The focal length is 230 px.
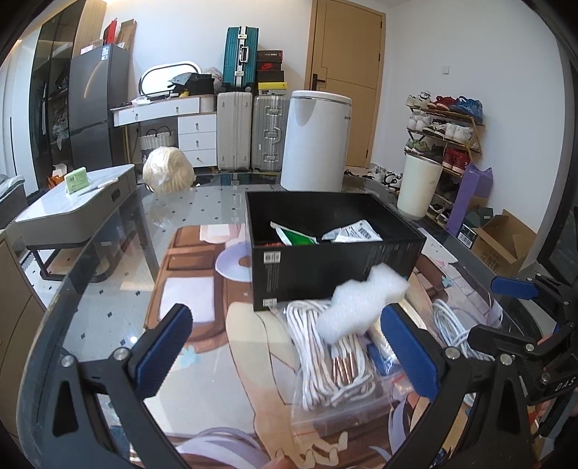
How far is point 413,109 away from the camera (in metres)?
1.529

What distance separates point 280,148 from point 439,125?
4.451 ft

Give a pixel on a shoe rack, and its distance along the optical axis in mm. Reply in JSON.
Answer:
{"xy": [446, 132], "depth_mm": 1194}

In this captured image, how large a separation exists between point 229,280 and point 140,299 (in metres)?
0.104

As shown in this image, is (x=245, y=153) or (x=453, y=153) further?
(x=245, y=153)

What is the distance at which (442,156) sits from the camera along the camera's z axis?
1.364 meters

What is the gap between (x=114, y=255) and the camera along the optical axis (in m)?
0.249

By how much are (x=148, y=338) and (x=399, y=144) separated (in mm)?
2558

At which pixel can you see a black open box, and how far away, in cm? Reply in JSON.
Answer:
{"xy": [325, 260], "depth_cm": 18.6}

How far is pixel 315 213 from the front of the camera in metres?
0.294

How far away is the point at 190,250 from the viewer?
27.4cm

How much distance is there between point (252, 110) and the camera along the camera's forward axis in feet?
5.569

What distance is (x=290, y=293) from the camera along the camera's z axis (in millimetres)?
198

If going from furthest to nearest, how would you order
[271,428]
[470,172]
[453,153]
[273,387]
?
[453,153]
[470,172]
[273,387]
[271,428]

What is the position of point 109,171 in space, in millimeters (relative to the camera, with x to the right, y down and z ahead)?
(-990, -356, 913)

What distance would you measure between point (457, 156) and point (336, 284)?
1.614 metres

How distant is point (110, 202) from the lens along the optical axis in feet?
2.523

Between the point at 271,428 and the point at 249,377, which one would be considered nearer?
the point at 271,428

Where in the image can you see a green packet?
[294,236]

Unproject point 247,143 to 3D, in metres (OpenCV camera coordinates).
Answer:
(-0.358, -0.794, 1.831)

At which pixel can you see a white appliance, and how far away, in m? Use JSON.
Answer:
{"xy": [314, 139], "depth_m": 0.425}
